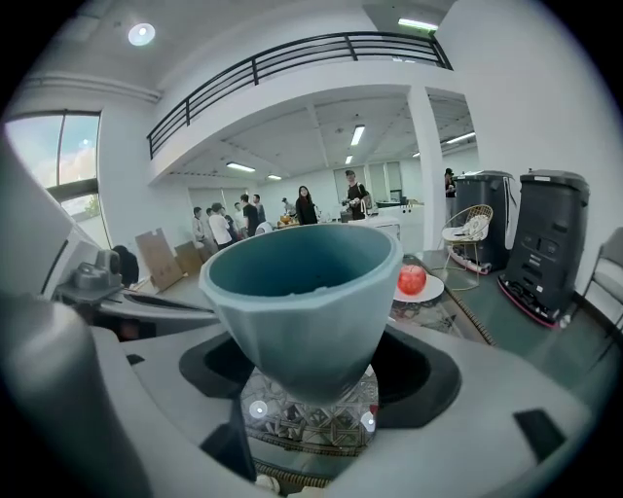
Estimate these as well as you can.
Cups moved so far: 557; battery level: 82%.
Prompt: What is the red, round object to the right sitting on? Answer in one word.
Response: Plate

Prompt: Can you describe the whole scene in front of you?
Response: I see a wide fisheye view of a bright white room with an upper balcony that has a black railing. Several people are standing in the background, and two tall dark machines stand on the right near a chair. Close in front of me is a large blue-green cup-like container, with a red fruit on a plate beyond it.

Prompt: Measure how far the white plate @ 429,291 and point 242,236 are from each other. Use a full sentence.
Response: The white plate @ 429,291 and point 242,236 sit about 5.34 metres from each other.

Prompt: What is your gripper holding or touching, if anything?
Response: A blue-green cup-like container

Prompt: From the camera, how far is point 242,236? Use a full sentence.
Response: Point 242,236 appears at a camera distance of 4.86 metres.

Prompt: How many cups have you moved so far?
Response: 557 cups

